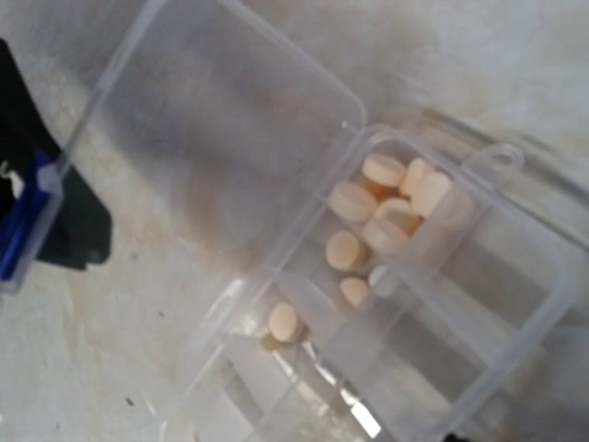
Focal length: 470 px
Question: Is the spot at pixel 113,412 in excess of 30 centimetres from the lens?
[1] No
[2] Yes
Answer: [1] No

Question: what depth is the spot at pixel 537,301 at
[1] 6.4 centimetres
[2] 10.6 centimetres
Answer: [2] 10.6 centimetres

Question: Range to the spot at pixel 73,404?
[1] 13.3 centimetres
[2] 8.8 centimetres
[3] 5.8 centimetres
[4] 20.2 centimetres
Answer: [4] 20.2 centimetres

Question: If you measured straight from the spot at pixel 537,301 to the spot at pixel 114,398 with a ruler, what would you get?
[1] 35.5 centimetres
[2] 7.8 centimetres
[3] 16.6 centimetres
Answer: [3] 16.6 centimetres

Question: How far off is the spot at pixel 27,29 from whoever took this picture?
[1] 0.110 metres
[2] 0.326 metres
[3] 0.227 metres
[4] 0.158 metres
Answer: [2] 0.326 metres

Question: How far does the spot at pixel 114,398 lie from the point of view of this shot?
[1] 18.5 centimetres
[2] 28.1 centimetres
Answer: [1] 18.5 centimetres

